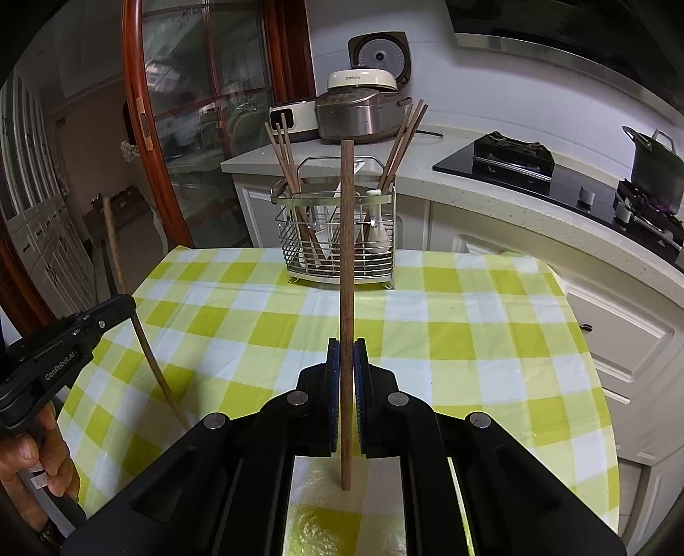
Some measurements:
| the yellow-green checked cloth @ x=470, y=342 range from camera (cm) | 29.3 |
